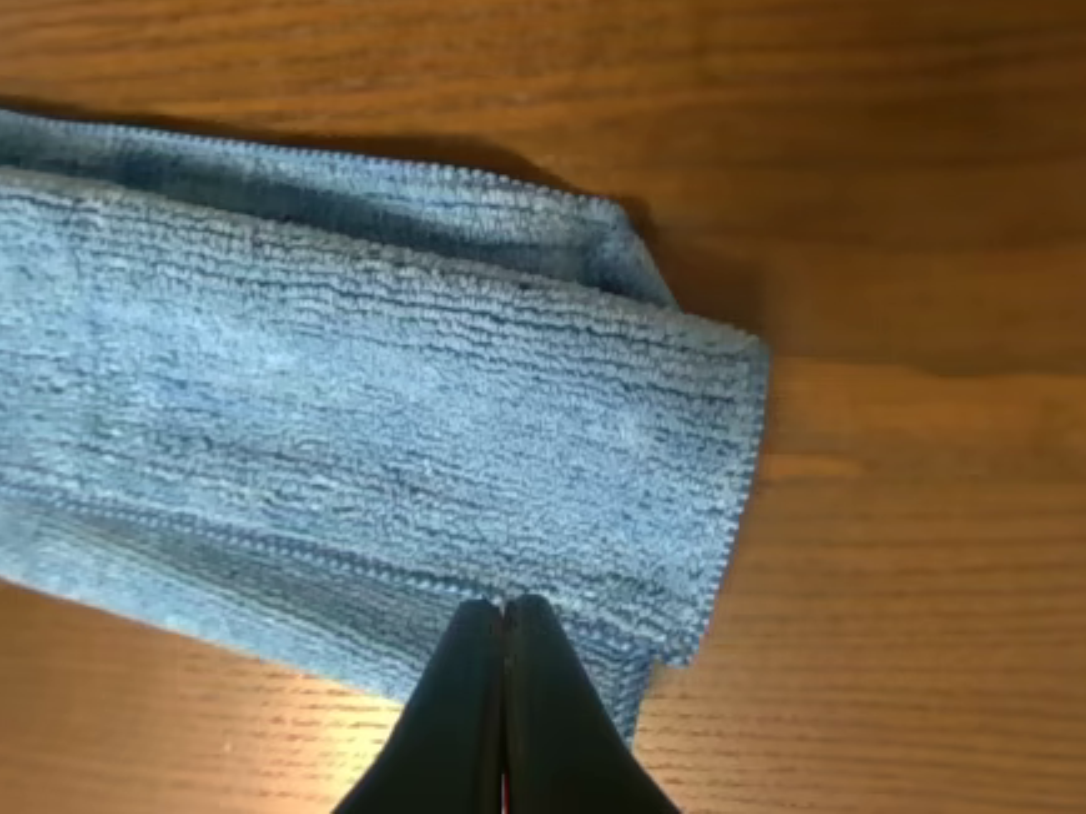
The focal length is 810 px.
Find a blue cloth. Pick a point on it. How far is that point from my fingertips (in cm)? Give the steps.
Where the fingertips would meet: at (490, 658), depth ≈ 9.5 cm
Blue cloth: at (275, 393), depth ≈ 18.1 cm
Ahead = object depth - fingertip depth = 18.1 - 9.5 = 8.6 cm
Right of the fingertips ≈ -4.8 cm
Down from the fingertips ≈ -2.8 cm
Distance = √(ahead² + right² + down²) = √(8.6² + (-4.8)² + (-2.8)²) = 10.2 cm
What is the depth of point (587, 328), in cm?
15.7
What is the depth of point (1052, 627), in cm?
16.2
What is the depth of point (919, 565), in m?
0.17
